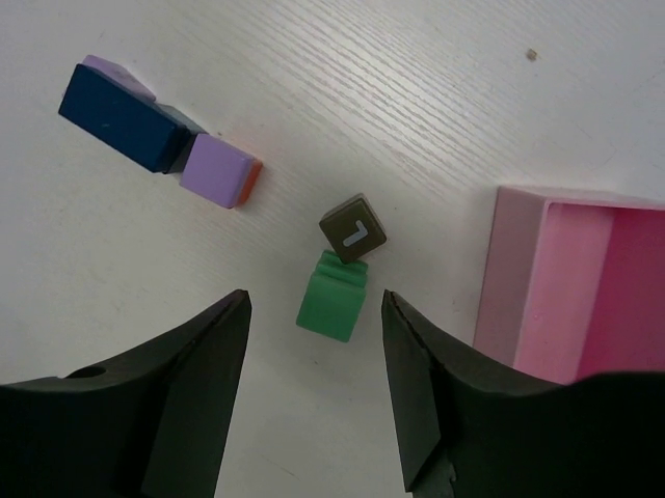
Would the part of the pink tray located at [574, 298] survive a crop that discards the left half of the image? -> yes
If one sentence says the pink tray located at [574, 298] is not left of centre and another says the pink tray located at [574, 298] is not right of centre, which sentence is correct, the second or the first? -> the first
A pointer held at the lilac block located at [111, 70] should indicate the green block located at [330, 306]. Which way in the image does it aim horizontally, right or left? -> right
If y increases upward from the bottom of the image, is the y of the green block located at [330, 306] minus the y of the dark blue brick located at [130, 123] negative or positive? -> negative
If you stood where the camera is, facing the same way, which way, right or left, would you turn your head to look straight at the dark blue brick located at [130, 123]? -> left
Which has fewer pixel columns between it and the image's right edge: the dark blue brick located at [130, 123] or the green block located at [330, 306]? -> the green block
